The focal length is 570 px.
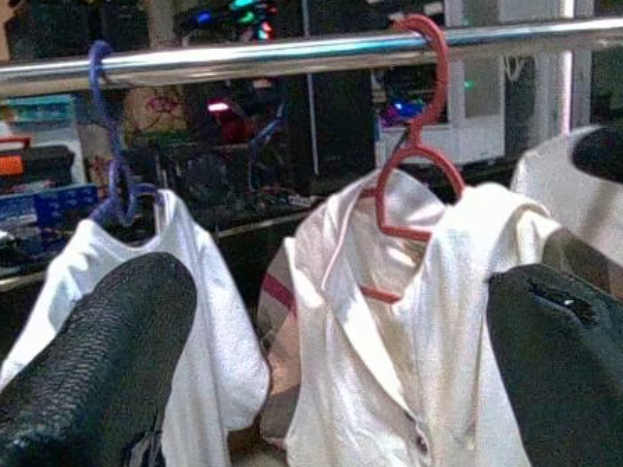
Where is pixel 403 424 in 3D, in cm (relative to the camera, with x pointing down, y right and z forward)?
(15.6, 7.5, 45.8)

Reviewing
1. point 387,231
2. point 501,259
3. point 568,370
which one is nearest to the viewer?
point 568,370

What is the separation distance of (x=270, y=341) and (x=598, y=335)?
0.494 meters

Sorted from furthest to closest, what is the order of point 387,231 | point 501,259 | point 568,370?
1. point 387,231
2. point 501,259
3. point 568,370

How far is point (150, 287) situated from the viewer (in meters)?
0.088

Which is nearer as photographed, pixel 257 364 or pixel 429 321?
pixel 429 321

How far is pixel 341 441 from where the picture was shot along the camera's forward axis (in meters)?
0.485

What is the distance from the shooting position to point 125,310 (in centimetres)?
7.8

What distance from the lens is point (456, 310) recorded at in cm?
39.0

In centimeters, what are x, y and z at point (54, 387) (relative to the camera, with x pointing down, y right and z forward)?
(1.7, -2.9, 6.2)

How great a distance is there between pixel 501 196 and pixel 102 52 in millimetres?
300

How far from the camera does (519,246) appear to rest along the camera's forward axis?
0.375m

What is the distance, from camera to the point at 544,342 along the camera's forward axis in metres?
0.084

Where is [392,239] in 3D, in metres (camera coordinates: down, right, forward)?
(0.006, 0.068, 0.478)

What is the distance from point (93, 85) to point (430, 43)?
24.1 cm

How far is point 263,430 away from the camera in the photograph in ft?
1.941

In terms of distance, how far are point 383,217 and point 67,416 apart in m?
0.419

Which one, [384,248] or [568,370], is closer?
[568,370]

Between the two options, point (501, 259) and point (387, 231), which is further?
point (387, 231)

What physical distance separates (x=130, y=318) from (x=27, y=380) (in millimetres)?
17

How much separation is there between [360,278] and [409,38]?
0.643 feet

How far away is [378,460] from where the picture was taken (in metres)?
0.465

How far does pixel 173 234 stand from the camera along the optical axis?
0.468m
